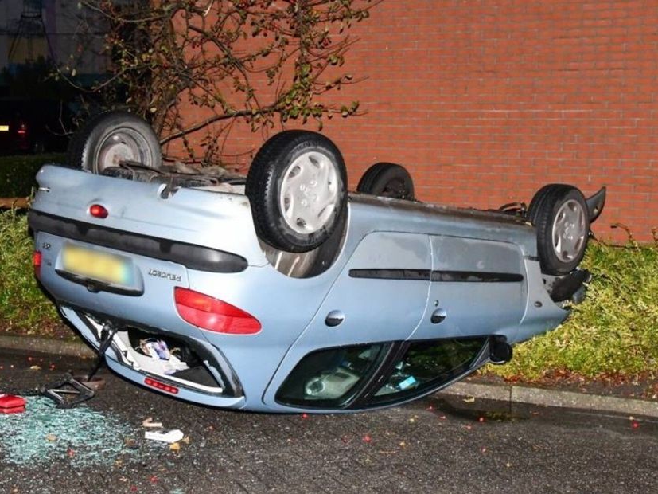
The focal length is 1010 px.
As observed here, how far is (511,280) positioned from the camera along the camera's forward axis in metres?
6.40

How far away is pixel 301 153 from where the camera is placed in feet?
16.5

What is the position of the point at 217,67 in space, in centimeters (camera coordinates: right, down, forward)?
(-127, -204, 1143)

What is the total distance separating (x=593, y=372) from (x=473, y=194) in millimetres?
3996

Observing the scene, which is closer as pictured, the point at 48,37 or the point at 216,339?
the point at 216,339

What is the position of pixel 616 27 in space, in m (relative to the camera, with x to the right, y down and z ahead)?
(2.78, -2.12, 9.83)

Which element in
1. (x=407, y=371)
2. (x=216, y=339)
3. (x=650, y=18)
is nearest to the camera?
(x=216, y=339)

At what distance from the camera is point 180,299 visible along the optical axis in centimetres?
492

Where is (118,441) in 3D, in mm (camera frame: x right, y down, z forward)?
(-1156, 1062, 5481)

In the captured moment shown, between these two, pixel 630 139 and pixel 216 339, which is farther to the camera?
pixel 630 139

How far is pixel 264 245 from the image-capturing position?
16.4 feet

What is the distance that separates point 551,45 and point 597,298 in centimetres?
370

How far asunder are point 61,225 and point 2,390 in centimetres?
167

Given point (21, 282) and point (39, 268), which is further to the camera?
point (21, 282)

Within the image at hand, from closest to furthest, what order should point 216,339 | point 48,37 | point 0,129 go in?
point 216,339
point 0,129
point 48,37

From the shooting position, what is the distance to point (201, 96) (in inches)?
454

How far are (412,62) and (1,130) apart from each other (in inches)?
682

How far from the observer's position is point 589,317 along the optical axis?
23.6ft

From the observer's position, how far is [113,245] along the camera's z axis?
5.09 m

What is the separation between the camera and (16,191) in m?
14.3

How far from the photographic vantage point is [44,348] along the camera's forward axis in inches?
303

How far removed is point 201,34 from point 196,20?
200 millimetres

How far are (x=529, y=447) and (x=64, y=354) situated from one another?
3716 mm
